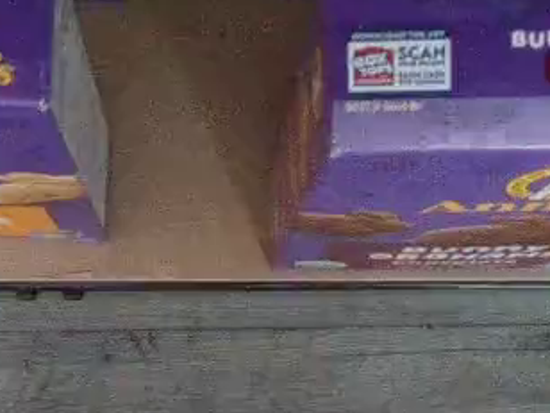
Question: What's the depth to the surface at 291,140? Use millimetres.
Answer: 349 mm

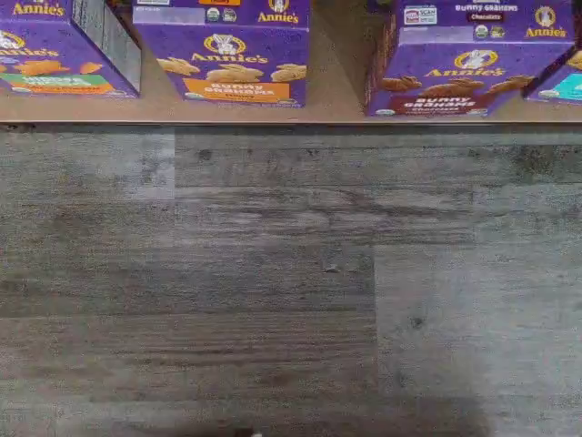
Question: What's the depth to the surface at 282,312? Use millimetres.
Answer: 672 mm

